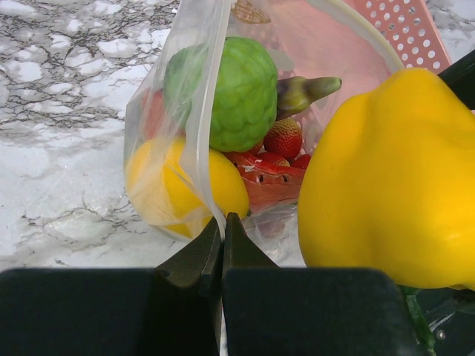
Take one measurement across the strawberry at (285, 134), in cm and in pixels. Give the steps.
Actual span ≈ 3.0 cm
Edges: (278, 154), (292, 119)
Apparent span = sqrt((292 - 278)^2 + (154 - 119)^2) = 38 px
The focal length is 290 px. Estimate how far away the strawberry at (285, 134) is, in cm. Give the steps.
Distance = focal length * actual span / apparent span = 290 * 3.0 / 38 = 22.9 cm
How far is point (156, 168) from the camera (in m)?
0.171
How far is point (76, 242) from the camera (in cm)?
28.3
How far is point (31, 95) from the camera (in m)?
0.288
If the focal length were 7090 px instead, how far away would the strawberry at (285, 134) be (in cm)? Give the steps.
Distance = focal length * actual span / apparent span = 7090 * 3.0 / 38 = 559.7 cm
